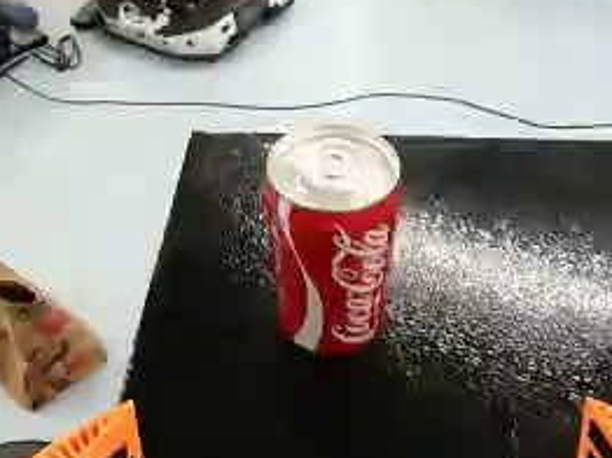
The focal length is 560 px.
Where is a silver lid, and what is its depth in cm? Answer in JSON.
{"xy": [323, 164], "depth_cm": 23.4}
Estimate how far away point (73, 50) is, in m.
1.939
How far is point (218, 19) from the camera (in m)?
1.892
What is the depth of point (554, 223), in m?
0.362
